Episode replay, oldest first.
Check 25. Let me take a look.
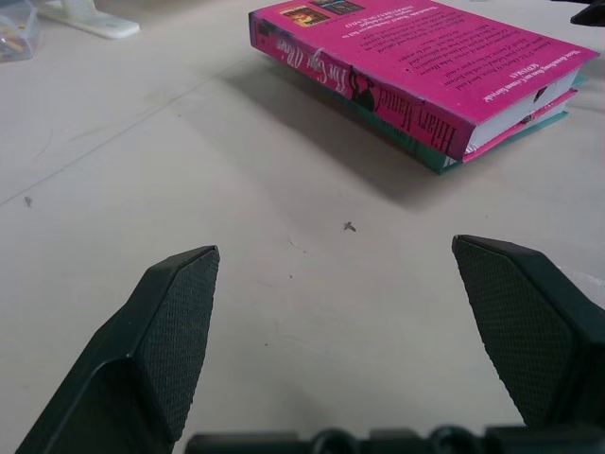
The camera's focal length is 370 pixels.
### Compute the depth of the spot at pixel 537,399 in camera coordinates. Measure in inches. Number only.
2.7

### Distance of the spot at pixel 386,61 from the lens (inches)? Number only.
9.8

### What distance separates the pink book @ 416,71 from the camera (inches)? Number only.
9.4

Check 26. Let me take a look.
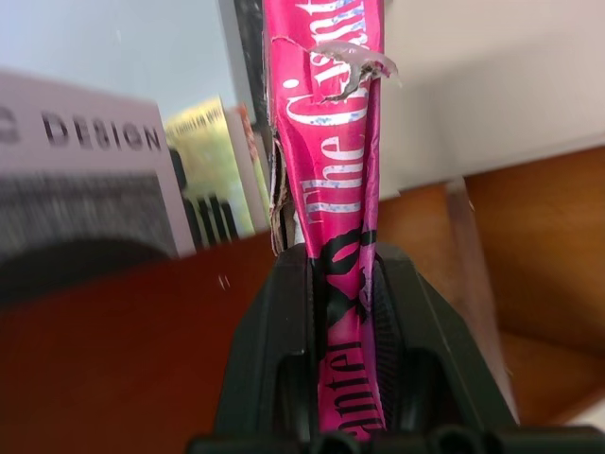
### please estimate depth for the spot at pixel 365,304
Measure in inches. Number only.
3.3

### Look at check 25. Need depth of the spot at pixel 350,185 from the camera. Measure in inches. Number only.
9.4

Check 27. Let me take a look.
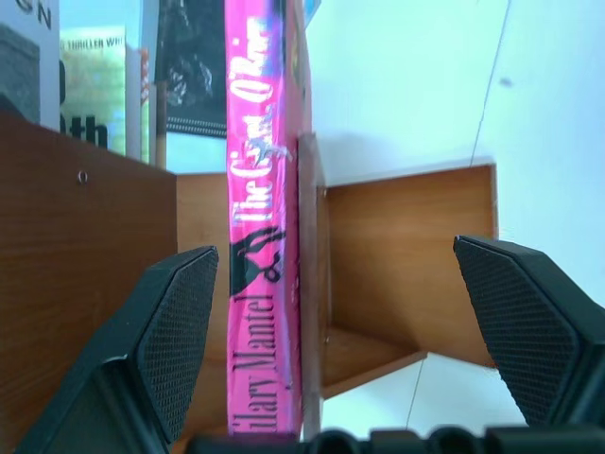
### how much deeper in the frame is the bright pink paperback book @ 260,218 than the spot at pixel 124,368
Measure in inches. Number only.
2.7

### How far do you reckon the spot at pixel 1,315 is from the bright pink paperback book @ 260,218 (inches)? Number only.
5.3

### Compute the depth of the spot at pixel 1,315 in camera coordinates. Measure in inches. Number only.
6.6

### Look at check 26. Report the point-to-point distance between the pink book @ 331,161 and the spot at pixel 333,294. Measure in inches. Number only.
1.2

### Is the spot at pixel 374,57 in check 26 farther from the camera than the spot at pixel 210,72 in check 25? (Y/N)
N

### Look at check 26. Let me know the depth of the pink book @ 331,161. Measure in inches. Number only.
3.3

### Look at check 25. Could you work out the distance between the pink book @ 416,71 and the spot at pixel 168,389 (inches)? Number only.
9.3

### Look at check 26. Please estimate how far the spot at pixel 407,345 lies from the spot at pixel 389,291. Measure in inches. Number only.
0.5

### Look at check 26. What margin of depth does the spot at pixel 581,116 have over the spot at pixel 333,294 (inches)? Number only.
7.1

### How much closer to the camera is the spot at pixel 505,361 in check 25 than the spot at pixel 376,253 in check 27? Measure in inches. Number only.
11.9

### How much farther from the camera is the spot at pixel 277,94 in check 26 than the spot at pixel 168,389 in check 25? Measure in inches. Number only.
0.9

